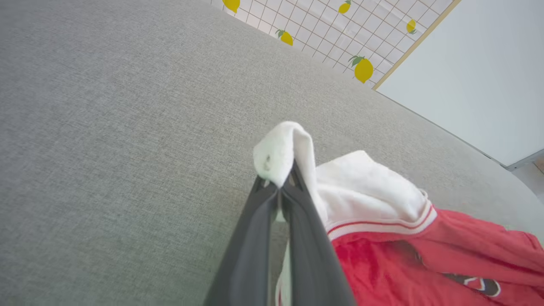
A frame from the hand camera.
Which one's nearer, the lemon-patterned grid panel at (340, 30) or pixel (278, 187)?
Pixel (278, 187).
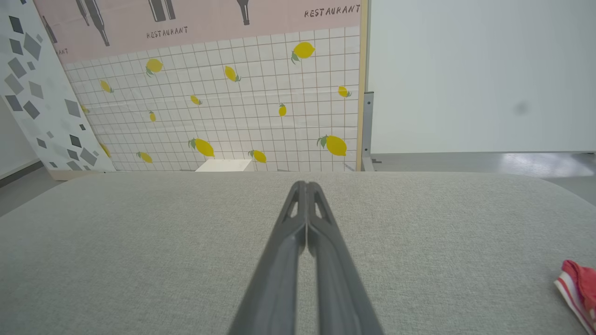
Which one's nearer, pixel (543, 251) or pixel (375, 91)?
Pixel (543, 251).
